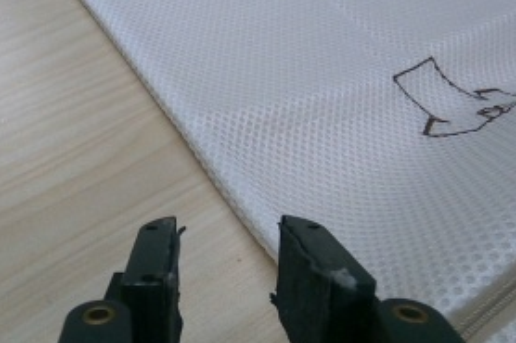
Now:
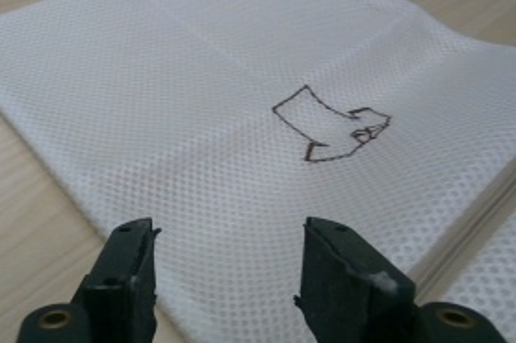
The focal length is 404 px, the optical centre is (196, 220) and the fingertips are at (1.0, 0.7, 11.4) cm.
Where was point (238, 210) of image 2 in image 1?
[350, 173]
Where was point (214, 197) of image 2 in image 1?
[326, 157]
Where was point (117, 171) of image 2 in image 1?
[232, 117]
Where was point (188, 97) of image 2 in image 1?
[305, 54]
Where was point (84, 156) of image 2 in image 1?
[199, 97]
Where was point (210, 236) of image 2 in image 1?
[321, 194]
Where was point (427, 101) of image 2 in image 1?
out of view
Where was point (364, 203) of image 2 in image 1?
[483, 179]
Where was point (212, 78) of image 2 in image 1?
[331, 38]
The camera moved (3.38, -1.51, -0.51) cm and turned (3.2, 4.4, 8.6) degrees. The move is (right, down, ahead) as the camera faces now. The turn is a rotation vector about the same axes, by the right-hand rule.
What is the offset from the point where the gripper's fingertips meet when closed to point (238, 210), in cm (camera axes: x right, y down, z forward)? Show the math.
Same point in image 1: (350, 173)
Lens distortion: small
Corrected for the turn = (350, 173) rotated by (-3.2, -4.4, -8.6) degrees = (308, 177)
Shift in x = 308 - 238 = 70 px
Pixels from centre = 308 - 196 = 112 px
Depth = (focal length × move right - pixels from centre × move ahead) / shift = (404 × 3.38 - 112 × (-0.51)) / 70 = (1365.52 - (-57.12)) / 70 = 1422.64 / 70 = 20.3 cm
Right of the camera = (x - centre x) × depth / focal length = (238 - 196) × 20.3 / 404 = 2.1 cm
Down from the camera = (y - centre y) × depth / focal length = (210 - 220) × 20.3 / 404 = -0.5 cm
From the fingertips = (right, down, depth) - fingertips = (2.1, -0.5, 20.3) - (1.0, 0.7, 11.4) = (1.1, -1.2, 8.9) cm
If I closed now, would that point be between the fingertips? no
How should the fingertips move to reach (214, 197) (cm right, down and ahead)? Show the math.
Same point in image 1: (326, 157)
Lens distortion: small
Corrected for the turn = (326, 157) rotated by (-3.2, -4.4, -8.6) degrees = (283, 165)
Shift in x = 283 - 214 = 69 px
Pixels from centre = 283 - 196 = 87 px
Depth = (focal length × move right - pixels from centre × move ahead) / shift = (404 × 3.38 - 87 × (-0.51)) / 69 = (1365.52 - (-44.37)) / 69 = 1409.89 / 69 = 20.4 cm
Right of the camera = (x - centre x) × depth / focal length = (214 - 196) × 20.4 / 404 = 0.9 cm
Down from the camera = (y - centre y) × depth / focal length = (197 - 220) × 20.4 / 404 = -1.2 cm
From the fingertips = (right, down, depth) - fingertips = (0.9, -1.2, 20.4) - (1.0, 0.7, 11.4) = (-0.1, -1.9, 9.0) cm
If I closed now, would that point be between the fingertips? no
